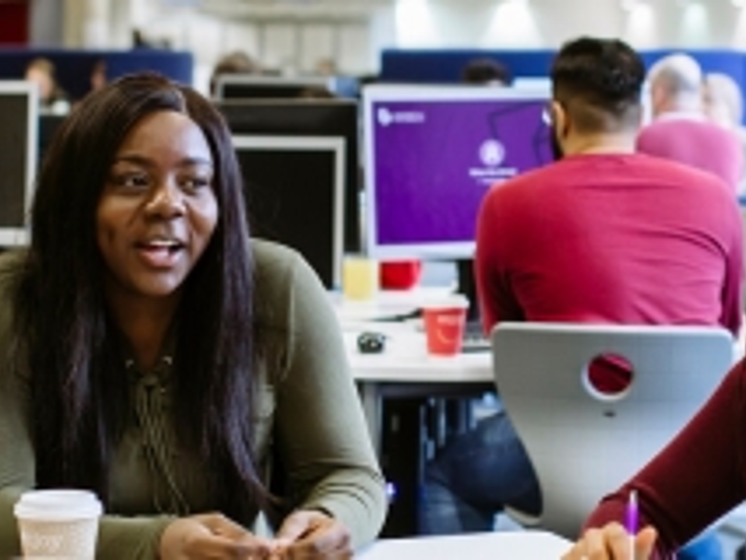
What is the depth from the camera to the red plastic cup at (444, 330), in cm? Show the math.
Opposite edges: (450, 297), (450, 357)
True size across the line of sight ≈ 11.9 cm
Apparent size = 357 - 297 = 60 px
Focal length ≈ 2190 px
Distance = focal length * true size / apparent size = 2190 * 11.9 / 60 = 434.4 cm
